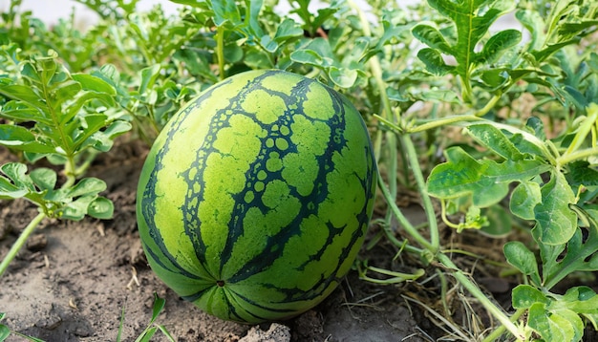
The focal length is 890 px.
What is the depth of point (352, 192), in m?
0.832
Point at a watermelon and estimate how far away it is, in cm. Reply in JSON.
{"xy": [257, 196], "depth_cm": 80.2}
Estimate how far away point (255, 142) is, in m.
0.815
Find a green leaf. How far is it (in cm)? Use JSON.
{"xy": [479, 177], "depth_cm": 80.4}
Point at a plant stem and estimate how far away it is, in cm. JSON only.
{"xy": [422, 192], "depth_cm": 95.3}
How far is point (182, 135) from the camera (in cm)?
84.0
